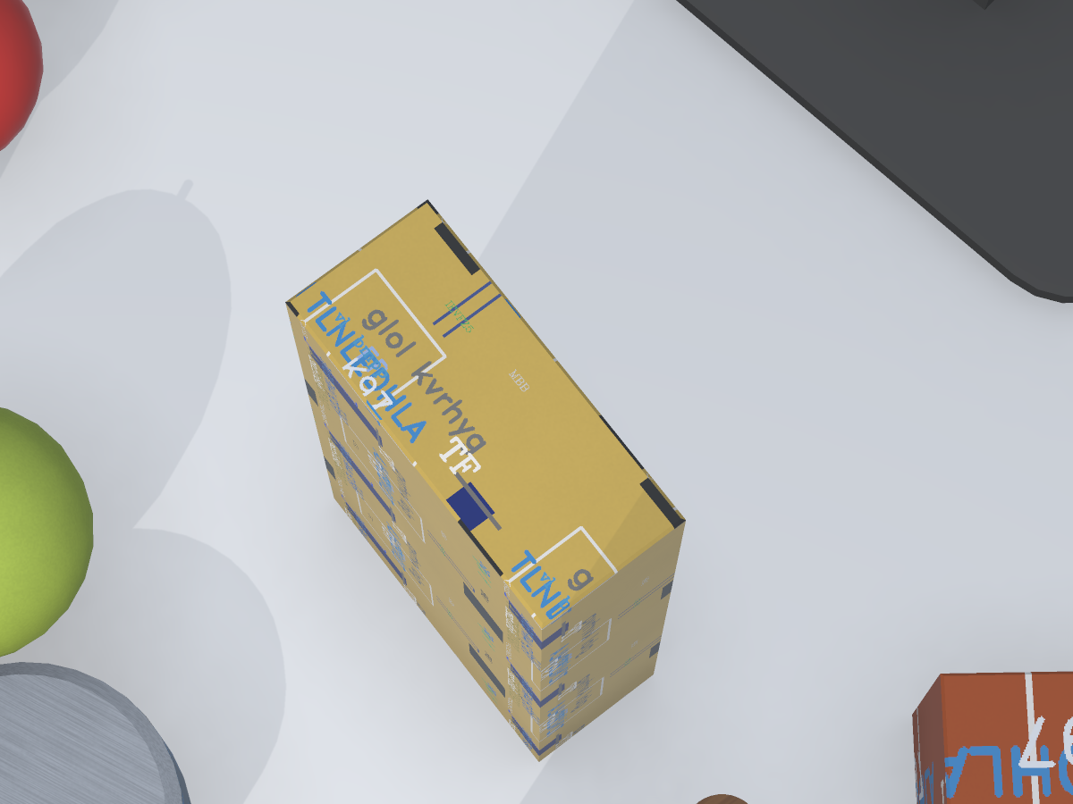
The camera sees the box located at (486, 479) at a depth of 682 mm.
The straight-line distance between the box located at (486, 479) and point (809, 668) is 202 mm.
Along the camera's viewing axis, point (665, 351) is 881 mm out.
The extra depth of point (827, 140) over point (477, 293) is 205 mm.
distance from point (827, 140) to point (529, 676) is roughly 223 mm
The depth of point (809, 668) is 857 mm.
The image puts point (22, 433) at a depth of 821 mm.
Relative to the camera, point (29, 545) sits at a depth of 807 mm.
